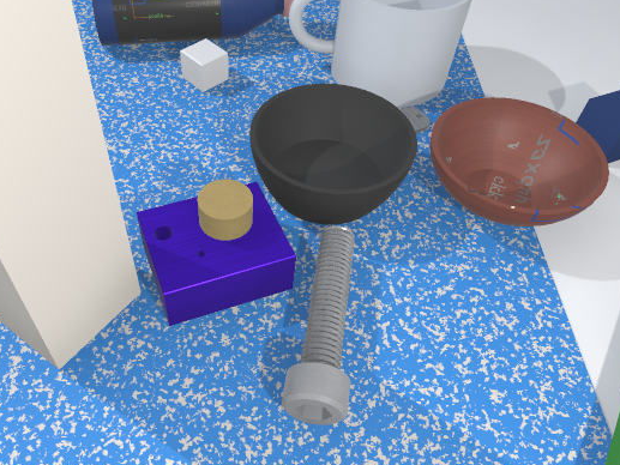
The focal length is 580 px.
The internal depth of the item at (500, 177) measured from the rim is 37 millimetres.
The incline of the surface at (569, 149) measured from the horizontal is 63°.
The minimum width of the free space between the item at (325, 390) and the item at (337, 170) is 10 millimetres.
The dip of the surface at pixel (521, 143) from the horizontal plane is 48°.
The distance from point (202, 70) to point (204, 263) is 187 millimetres.
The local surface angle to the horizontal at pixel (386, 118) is 81°.
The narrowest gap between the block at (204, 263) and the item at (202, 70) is 131 millimetres.
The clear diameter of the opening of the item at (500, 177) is 97 millimetres.
